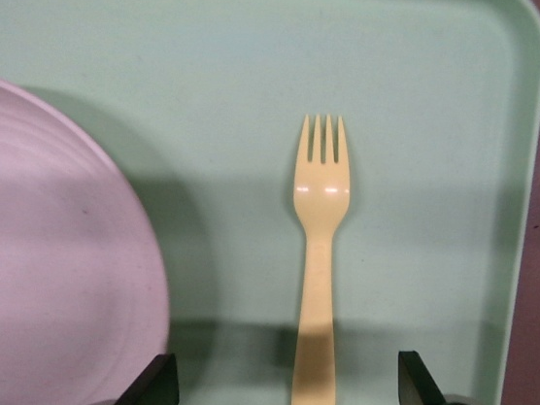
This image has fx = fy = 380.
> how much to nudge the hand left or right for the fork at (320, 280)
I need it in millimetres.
14 mm right
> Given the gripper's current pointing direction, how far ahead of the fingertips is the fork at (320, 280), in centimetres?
approx. 2.1 cm
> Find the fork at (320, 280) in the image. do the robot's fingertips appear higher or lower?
lower
